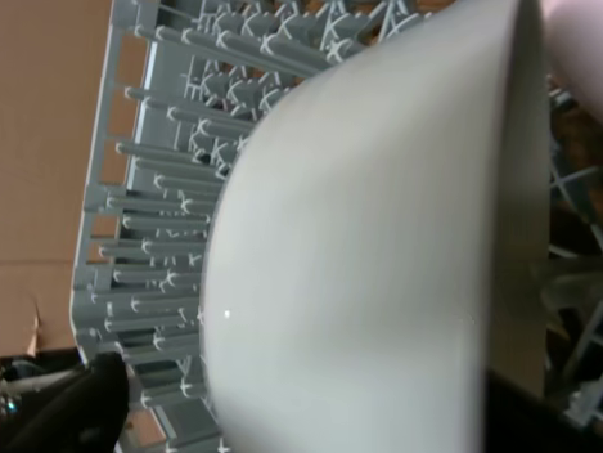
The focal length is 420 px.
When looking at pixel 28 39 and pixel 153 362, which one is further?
pixel 28 39

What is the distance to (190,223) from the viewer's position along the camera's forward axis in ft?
1.316

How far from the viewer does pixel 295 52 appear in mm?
214

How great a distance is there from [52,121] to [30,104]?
3.0 centimetres

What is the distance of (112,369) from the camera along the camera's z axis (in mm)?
86

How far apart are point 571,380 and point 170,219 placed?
0.334 m

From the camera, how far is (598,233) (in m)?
0.164

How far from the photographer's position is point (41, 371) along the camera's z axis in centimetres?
240.5

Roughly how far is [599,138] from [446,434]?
0.515ft

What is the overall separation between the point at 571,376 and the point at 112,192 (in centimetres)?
42.6

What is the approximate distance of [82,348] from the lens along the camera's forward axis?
42.0cm

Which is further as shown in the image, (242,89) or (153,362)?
(153,362)

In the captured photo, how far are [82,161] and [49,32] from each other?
15.9 cm

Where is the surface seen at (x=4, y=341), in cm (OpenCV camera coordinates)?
(-41.8, 16.2, 57.1)

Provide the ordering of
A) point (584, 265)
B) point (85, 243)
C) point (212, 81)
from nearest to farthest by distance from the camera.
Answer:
point (584, 265)
point (212, 81)
point (85, 243)

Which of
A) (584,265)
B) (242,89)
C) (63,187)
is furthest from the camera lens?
(63,187)

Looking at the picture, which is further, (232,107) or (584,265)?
(232,107)

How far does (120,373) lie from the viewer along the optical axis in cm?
9.1

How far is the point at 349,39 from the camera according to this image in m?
0.266

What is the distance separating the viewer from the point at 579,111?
175 millimetres

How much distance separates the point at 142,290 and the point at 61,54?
30.4 cm

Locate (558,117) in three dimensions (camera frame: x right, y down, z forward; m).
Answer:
(0.110, -0.046, 0.180)

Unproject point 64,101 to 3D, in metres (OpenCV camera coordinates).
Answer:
(-0.300, -0.159, 0.518)
